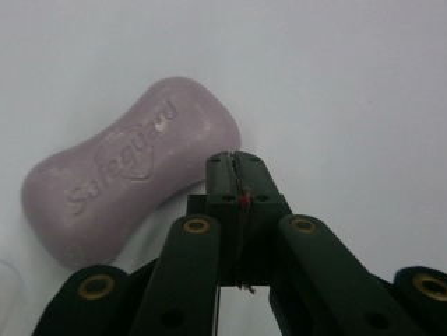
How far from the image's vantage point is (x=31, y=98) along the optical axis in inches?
6.16

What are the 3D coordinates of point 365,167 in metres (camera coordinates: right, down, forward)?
(0.071, 0.000, 0.157)

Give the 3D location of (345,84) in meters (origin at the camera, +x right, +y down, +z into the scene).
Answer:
(0.067, -0.046, 0.172)

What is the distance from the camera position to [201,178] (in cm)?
12.7

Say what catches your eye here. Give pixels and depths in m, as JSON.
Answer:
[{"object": "purple soap bar", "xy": [132, 168], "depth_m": 0.117}]

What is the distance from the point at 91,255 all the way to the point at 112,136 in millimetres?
47

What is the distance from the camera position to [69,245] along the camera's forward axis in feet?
0.360

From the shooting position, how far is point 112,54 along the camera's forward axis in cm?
16.8

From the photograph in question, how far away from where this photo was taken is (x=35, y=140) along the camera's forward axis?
14.9 cm

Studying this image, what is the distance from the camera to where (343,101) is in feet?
0.552

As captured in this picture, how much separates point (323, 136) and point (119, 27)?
13.2cm

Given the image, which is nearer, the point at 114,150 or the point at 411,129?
the point at 114,150

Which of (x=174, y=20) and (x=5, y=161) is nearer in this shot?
(x=5, y=161)

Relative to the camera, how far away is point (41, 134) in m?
0.151

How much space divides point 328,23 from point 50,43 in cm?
16.4

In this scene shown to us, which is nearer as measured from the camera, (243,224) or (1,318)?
(243,224)

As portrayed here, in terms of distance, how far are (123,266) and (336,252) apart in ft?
0.332

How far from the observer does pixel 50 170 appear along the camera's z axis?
11.5 centimetres
